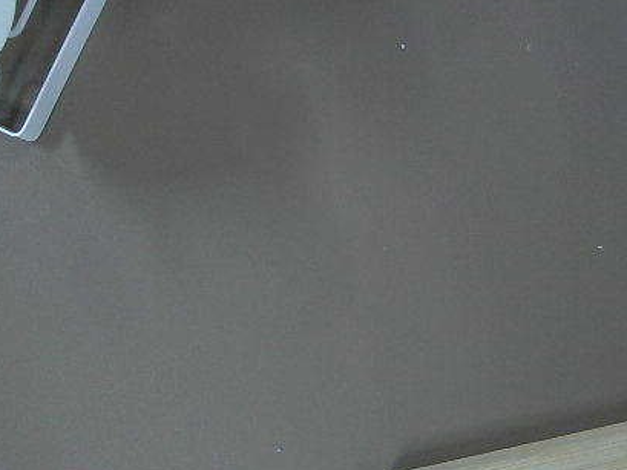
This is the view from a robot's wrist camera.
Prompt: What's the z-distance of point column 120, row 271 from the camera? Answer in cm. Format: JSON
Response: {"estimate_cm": 36.6}

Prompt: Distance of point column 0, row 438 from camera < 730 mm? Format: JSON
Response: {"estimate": true}

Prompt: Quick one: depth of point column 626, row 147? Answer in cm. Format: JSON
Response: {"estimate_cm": 32.9}

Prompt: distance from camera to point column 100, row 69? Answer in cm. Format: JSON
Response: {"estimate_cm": 37.4}

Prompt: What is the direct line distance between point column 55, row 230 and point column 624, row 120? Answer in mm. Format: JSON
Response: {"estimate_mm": 285}

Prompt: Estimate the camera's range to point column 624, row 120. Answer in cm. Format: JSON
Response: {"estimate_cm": 33.0}

